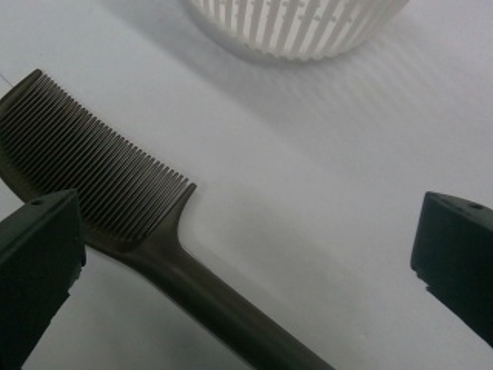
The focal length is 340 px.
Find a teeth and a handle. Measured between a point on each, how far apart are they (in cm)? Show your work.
Teeth: pixel (67, 153), depth ≈ 15.7 cm
Handle: pixel (211, 302), depth ≈ 13.3 cm
Difference in the image plane ≈ 9.2 cm
Depth difference = 15.7 - 13.3 = 2.4 cm
Total distance = √(difference in the image plane² + depth difference²) = √(9.2² + 2.4²) = 9.5 cm
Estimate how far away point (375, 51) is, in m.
0.17
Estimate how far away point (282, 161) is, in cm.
16.0
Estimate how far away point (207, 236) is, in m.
0.15
